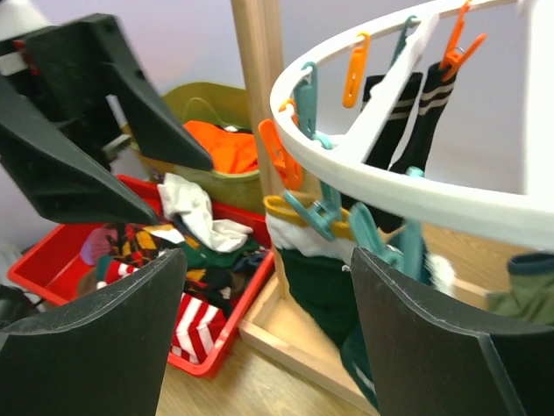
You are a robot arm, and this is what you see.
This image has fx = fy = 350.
The surface at <158, 146> is how far from the camera? Report lengths in millimeters. Roughly is fine. Digits only.
=> 262
The surface at <37, 277> or the surface at <72, 45>: which one is farther away from the camera?
=> surface at <37, 277>
Pick the nearer of the surface at <309, 354> and the surface at <472, 139>.
=> surface at <309, 354>
Estimate the distance between the camera and the surface at <62, 248>. Report lengths in millimeters. Roughly is fine. Digits only.
=> 685
What distance separates the surface at <468, 179> from the camera? Report lengths in millimeters. Roughly is fine. Digits only.
=> 705
What distance separates the surface at <472, 139> from the surface at <37, 277>? Report lengths in millimeters. Roughly is fine. Digits only.
=> 869
How much distance lies between the surface at <72, 45> and the surface at <468, 179>, point to point? Report lengths in millimeters. Roughly is fine. Digits only.
=> 718
For the log: distance between the surface at <309, 354> and the surface at <62, 248>? Report lengths in millimeters. Roughly is fine. Digits only.
=> 524
